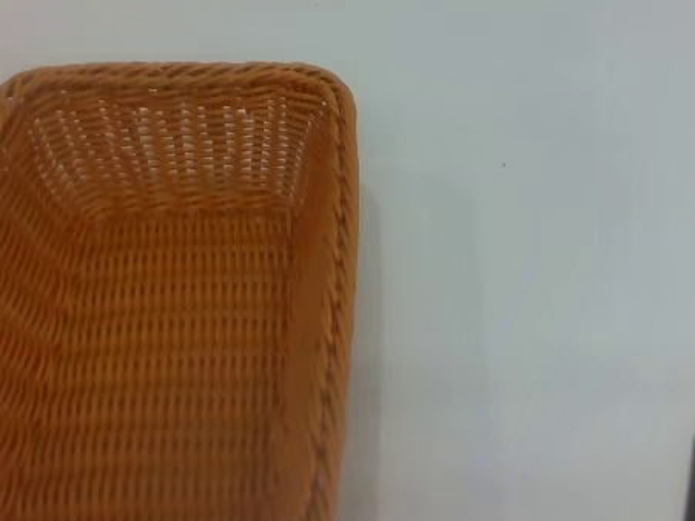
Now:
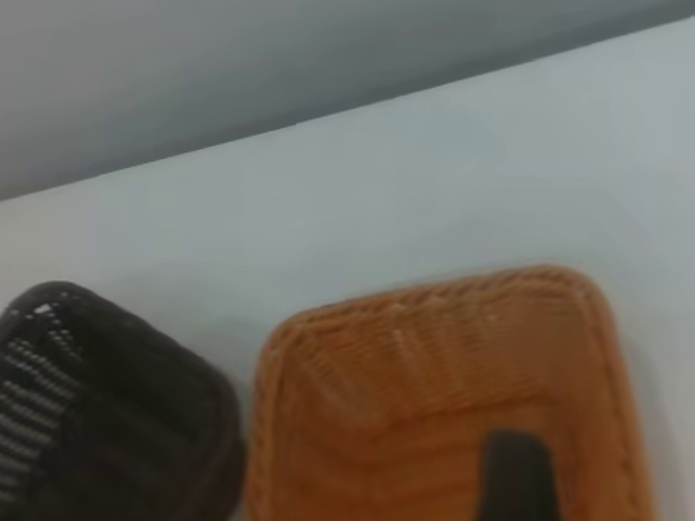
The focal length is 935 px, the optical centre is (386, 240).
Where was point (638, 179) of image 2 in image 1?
[396, 59]
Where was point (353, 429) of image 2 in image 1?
[72, 210]
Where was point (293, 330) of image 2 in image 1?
[35, 79]
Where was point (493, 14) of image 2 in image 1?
out of view
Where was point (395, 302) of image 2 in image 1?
[148, 72]
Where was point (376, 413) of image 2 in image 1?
[101, 201]
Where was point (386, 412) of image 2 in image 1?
[111, 201]
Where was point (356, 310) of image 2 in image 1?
[106, 73]
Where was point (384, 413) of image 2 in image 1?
[109, 202]
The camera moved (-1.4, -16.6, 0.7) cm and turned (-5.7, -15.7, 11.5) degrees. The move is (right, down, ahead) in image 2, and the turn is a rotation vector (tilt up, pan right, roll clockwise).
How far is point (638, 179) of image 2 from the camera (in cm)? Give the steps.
Match in image 1: (396, 59)
Lens distortion: small
Corrected for the turn = (396, 59) rotated by (5.7, 15.7, -11.5) degrees = (612, -73)
Shift in y = -73 - 179 = -252 px
Pixels from centre = -73 - 240 = -313 px
Depth = (focal length * move down - pixels from centre * move ahead) / shift = (935 * (-16.6) - (-313) * 0.7) / (-252) = (-15521 - (-219.1)) / (-252) = -15301.9 / (-252) = 60.7 cm
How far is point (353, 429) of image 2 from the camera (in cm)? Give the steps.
Match in image 1: (72, 210)
Lens distortion: small
Corrected for the turn = (72, 210) rotated by (5.7, 15.7, -11.5) degrees = (328, 156)
Shift in y = 156 - 429 = -273 px
Pixels from centre = 156 - 240 = -84 px
Depth = (focal length * move down - pixels from centre * move ahead) / shift = (935 * (-16.6) - (-84) * 0.7) / (-273) = (-15521 - (-58.8)) / (-273) = -15462.2 / (-273) = 56.6 cm
